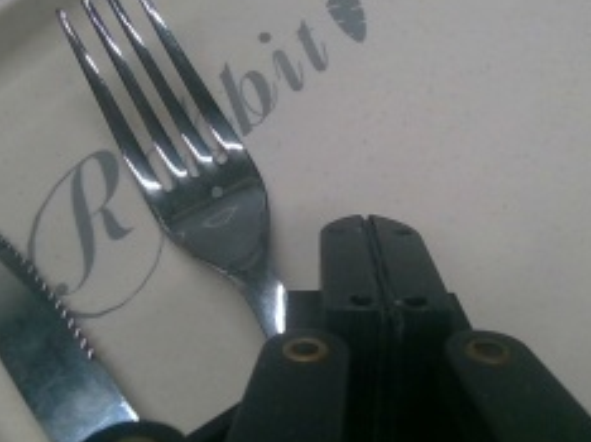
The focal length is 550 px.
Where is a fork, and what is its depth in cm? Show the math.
Location: (208, 203)
Opposite edges: (139, 187), (237, 136)
Apparent size = √((237 − 139)² + (187 − 136)²) = 110 px
True size ≈ 2.5 cm
Depth = focal length × true size / apparent size = 550 × 2.5 / 110 = 12.5 cm
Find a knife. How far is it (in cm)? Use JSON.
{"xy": [64, 382], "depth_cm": 10.8}
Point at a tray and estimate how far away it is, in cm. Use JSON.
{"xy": [569, 104], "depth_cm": 12.9}
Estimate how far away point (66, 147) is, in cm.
12.3
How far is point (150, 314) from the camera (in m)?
0.113
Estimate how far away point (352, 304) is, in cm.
7.7
